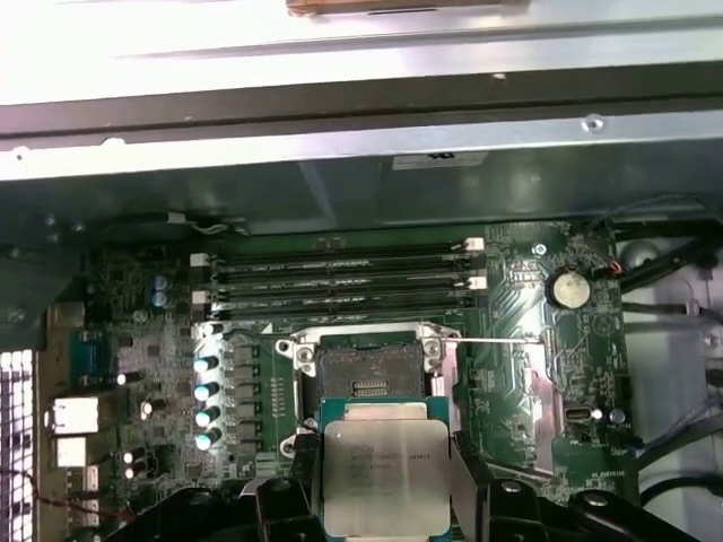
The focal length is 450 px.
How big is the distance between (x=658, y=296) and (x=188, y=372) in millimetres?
279

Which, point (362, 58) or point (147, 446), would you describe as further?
point (362, 58)

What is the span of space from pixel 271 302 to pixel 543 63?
22.2 centimetres

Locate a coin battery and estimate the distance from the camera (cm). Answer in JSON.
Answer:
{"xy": [566, 289], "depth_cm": 24.5}

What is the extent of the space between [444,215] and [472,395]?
0.329 feet

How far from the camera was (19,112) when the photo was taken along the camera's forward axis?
4.23 inches

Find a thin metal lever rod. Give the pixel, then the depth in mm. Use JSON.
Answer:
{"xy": [477, 340], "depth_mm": 247}

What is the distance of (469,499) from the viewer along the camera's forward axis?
0.121 meters

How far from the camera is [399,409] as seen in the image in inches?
6.05

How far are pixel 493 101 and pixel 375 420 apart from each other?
105 millimetres

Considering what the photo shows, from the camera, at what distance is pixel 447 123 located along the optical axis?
0.105 m

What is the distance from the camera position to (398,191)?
0.597ft

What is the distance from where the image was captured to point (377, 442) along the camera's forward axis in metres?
0.151

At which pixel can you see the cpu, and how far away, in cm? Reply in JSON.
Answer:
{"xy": [384, 465], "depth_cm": 15.1}

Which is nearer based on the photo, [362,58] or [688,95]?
[688,95]

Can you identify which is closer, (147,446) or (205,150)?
(205,150)

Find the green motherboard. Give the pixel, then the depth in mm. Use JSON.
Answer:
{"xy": [136, 351], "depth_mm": 253}

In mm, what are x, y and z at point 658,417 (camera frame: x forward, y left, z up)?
(258, -174, -82)

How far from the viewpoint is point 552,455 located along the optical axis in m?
0.244

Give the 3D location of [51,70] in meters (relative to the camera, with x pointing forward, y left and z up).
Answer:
(0.284, 0.197, 0.132)

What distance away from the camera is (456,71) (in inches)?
10.99
